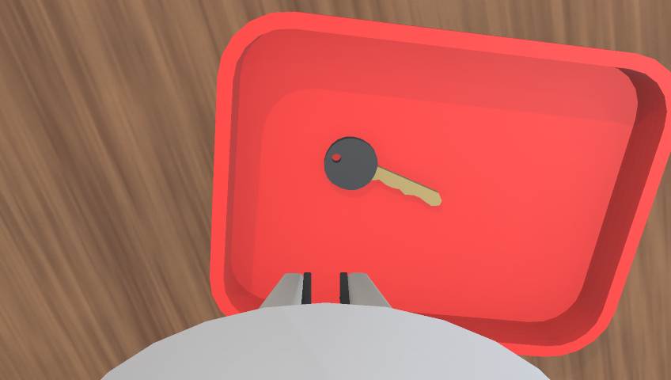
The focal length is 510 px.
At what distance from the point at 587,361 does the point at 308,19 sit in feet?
0.735

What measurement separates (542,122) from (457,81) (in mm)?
43

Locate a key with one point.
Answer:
[367,169]

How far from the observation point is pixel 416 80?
8.31 inches

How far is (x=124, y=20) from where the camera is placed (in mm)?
203

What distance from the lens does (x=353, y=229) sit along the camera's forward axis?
0.233 metres

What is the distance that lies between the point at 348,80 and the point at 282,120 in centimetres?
3.2

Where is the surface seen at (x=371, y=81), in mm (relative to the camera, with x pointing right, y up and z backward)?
(15, 45, -211)

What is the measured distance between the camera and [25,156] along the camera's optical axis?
220 mm

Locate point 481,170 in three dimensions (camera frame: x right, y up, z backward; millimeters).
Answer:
(65, 9, -225)

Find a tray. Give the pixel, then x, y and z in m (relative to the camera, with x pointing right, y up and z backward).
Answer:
(454, 129), at (0.051, 0.026, -0.219)

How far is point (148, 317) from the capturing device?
0.816 feet

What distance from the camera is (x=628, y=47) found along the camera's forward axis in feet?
0.696

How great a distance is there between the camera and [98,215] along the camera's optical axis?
0.755 ft

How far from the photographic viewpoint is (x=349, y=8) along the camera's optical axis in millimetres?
204

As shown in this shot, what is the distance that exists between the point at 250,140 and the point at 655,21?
0.176m

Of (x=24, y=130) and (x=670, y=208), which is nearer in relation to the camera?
(x=24, y=130)

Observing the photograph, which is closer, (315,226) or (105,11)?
(105,11)
